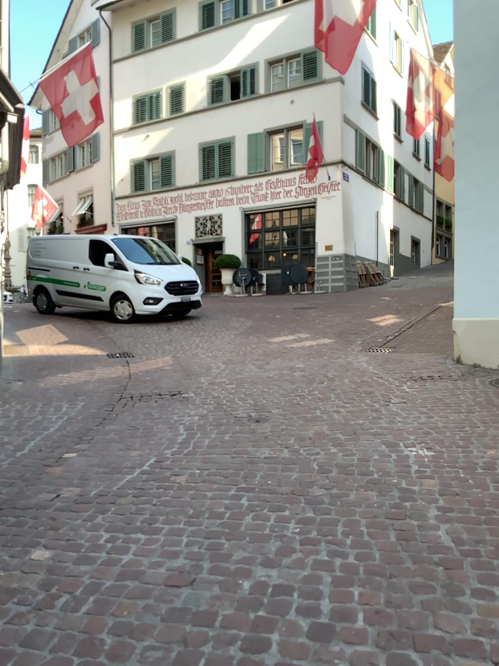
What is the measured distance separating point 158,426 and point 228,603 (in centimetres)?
235

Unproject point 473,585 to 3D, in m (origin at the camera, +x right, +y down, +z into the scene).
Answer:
(0.85, 0.97, 2.08)

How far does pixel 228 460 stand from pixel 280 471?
39 cm

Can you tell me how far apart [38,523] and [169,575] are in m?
0.94

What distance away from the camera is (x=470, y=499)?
280 cm

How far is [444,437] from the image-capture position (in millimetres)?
3734

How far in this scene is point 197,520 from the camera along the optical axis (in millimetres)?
2732

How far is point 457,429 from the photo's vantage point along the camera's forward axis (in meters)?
3.88

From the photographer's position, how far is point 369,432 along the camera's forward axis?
3.92 m

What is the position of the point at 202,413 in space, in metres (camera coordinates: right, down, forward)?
(-0.40, 0.69, 4.59)

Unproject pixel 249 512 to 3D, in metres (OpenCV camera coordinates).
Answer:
(-0.01, 0.92, 2.78)

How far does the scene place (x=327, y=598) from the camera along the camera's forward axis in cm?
205

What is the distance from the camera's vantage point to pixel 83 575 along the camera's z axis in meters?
2.31

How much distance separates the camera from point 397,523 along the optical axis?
2584 mm

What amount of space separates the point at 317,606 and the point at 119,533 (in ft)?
3.57

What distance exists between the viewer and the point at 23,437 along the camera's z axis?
415 cm
